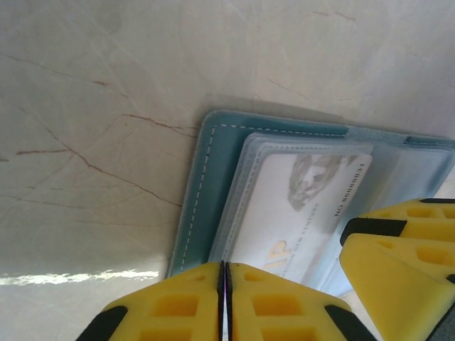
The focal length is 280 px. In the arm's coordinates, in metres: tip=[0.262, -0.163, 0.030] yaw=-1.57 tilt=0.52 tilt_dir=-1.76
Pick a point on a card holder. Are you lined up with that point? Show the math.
Card holder: pixel (213, 185)
Going straight down, the gripper lands at: (213, 258)
Error right in the picture ~ 0.002 m
Error up in the picture ~ 0.030 m
Picture right, in the arm's axes = (cos(yaw), sin(yaw)) = (cos(-1.57), sin(-1.57)) = (0.001, -1.000)
Picture up, in the arm's axes = (-sin(yaw), cos(yaw)) = (1.000, 0.001)
Move = error right * picture right + error up * picture up = 0.002 * (0.001, -1.000) + 0.030 * (1.000, 0.001) = (0.030, -0.002) m
Goal = tip + move = (0.262, -0.163) + (0.030, -0.002) = (0.292, -0.165) m
Length of the move = sqrt(0.030**2 + (-0.002)**2) = 0.030 m
Lined up (within 0.02 m)? 0.030 >= 0.02, so no
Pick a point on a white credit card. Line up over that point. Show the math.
White credit card: pixel (298, 206)
Going straight down, the gripper lands at: (213, 258)
Error right in the picture ~ 0.032 m
Error up in the picture ~ 0.015 m
Picture right, in the arm's axes = (cos(yaw), sin(yaw)) = (cos(-1.57), sin(-1.57)) = (0.001, -1.000)
Picture up, in the arm's axes = (-sin(yaw), cos(yaw)) = (1.000, 0.001)
Move = error right * picture right + error up * picture up = 0.032 * (0.001, -1.000) + 0.015 * (1.000, 0.001) = (0.015, -0.032) m
Goal = tip + move = (0.262, -0.163) + (0.015, -0.032) = (0.277, -0.195) m
Length of the move = sqrt(0.015**2 + (-0.032)**2) = 0.035 m
Lined up to begin with (within 0.02 m)? 0.035 >= 0.02, so no
